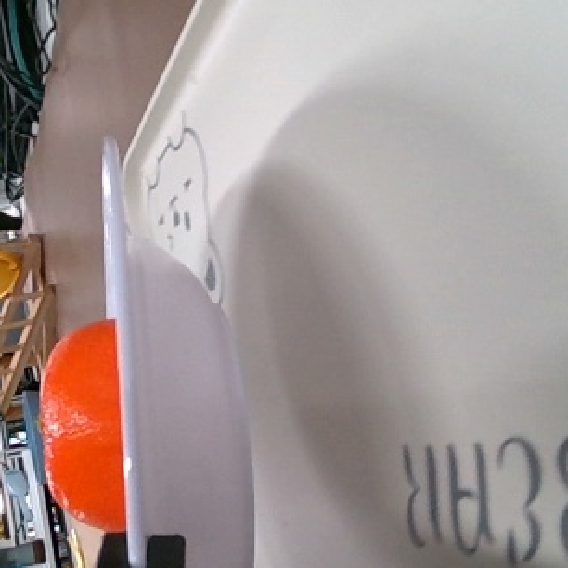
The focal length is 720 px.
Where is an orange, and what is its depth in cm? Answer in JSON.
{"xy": [78, 394], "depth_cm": 22.7}
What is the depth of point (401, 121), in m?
0.189
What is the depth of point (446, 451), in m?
0.190
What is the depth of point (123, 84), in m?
0.484
